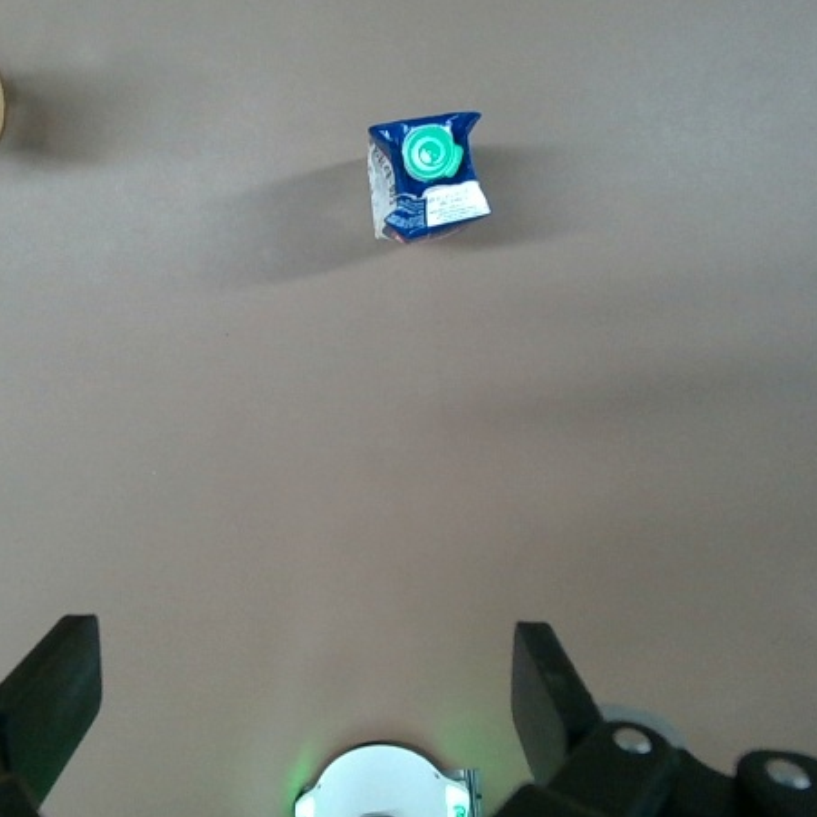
Input: How far forward is the small dark blue milk carton at (424,183), measured from the fingertips along where the gripper points?
A. 50.4 cm B. 28.1 cm C. 8.7 cm D. 15.7 cm
Output: B. 28.1 cm
Input: How much should the claw move across and up or down to aim at the small dark blue milk carton at (424,183)?
A. 5.5 cm to the right / 16.8 cm down B. 5.5 cm to the left / 16.8 cm up C. 5.5 cm to the right / 16.8 cm up D. 5.5 cm to the left / 16.8 cm down
Output: C. 5.5 cm to the right / 16.8 cm up
